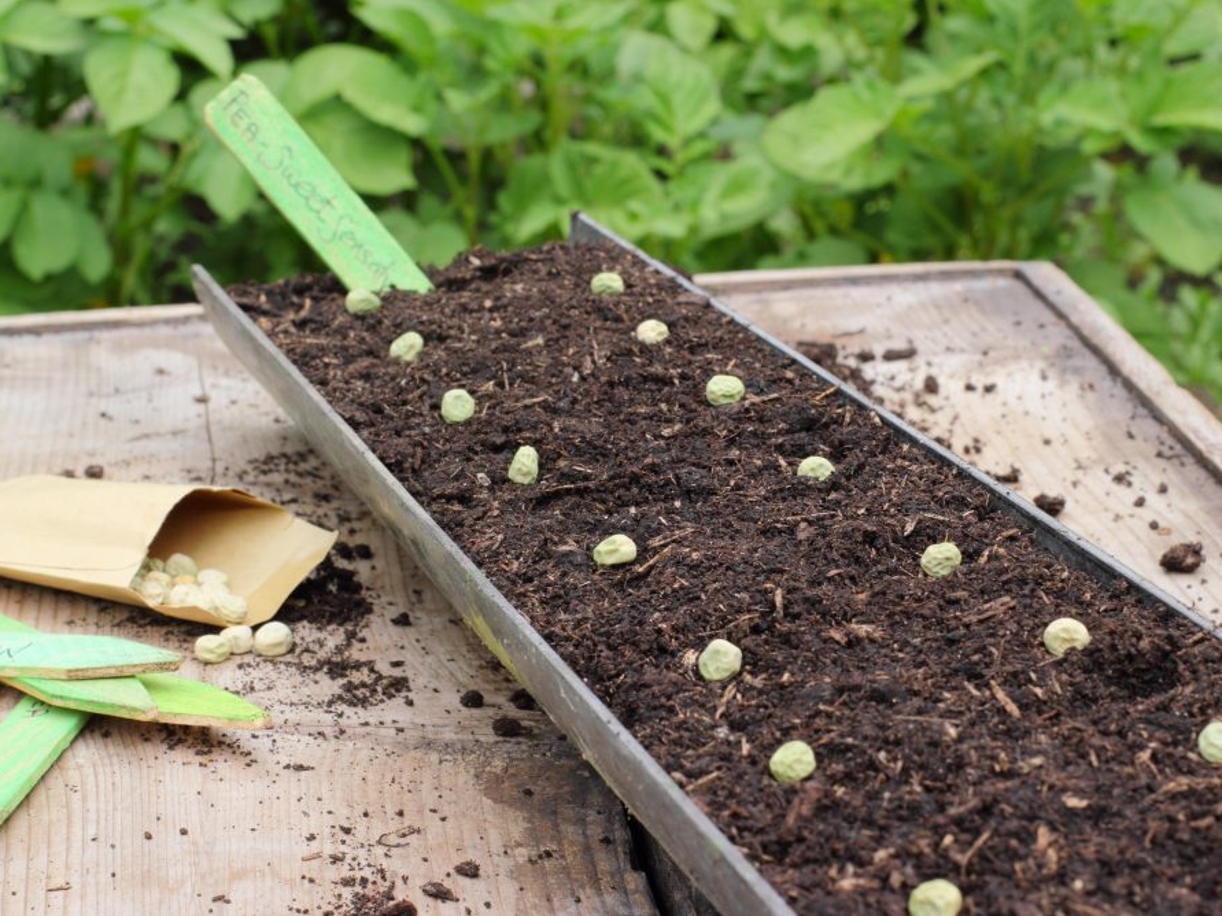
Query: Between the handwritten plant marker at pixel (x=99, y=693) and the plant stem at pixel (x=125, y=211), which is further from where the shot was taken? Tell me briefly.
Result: The plant stem is the more distant one.
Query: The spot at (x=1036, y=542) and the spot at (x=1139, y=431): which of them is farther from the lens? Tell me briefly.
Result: I think the spot at (x=1139, y=431).
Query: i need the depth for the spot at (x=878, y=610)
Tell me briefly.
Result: Roughly 63 cm.
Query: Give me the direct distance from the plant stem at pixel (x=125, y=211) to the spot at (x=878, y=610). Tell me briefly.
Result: About 50 cm apart.
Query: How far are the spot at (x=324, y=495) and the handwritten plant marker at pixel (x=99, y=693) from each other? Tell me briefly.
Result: I get 13 cm.
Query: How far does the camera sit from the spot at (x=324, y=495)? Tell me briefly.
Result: Maybe 76 cm.
